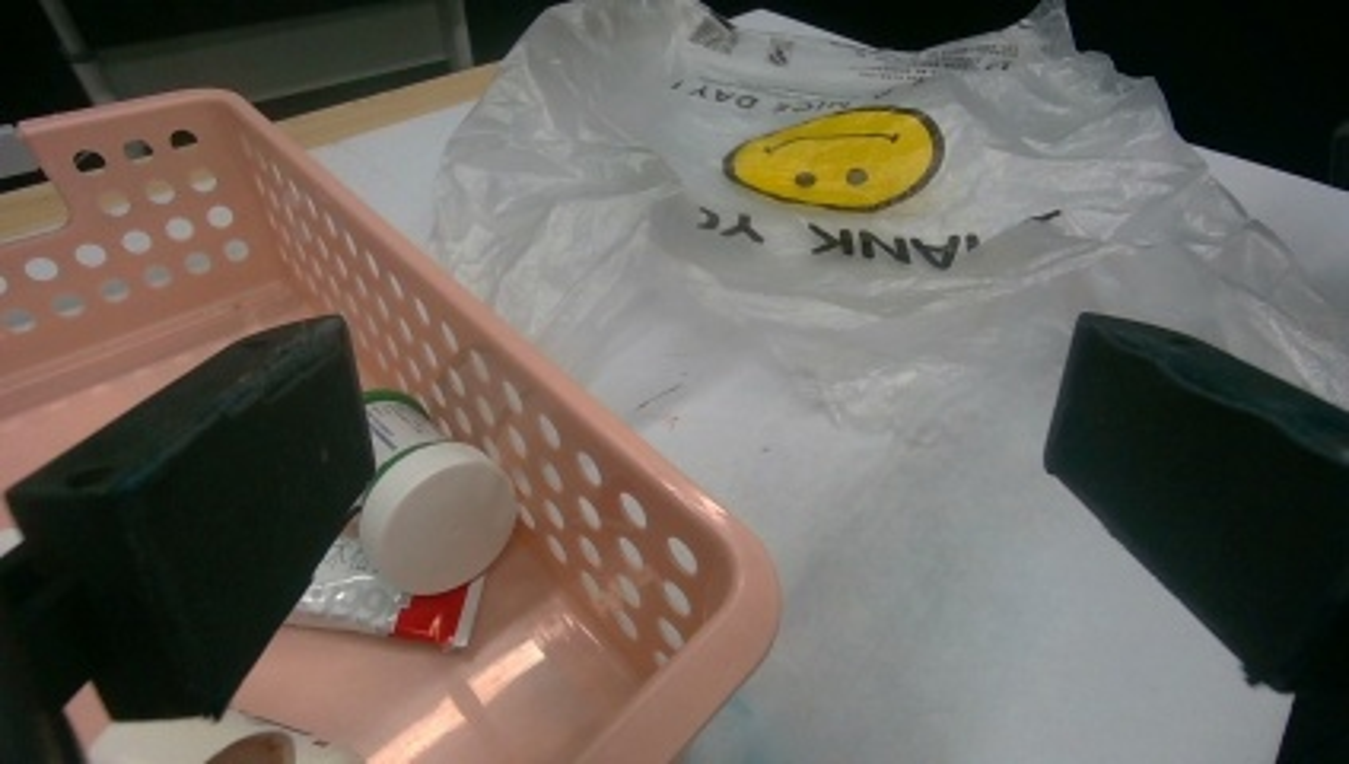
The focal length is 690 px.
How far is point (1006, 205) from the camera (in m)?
0.376
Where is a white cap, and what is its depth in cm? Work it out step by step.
Position in the image: (437, 517)
Edge pixels: (380, 574), (492, 462)
Apparent size = √((492 - 380)² + (574 - 462)²) = 158 px
Physical size ≈ 3.9 cm
Distance = focal length · physical size / apparent size = 690 · 3.9 / 158 = 17.0 cm
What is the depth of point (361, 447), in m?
0.081
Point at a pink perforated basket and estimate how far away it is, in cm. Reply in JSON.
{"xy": [217, 243], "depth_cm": 28.2}
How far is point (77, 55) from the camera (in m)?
1.252
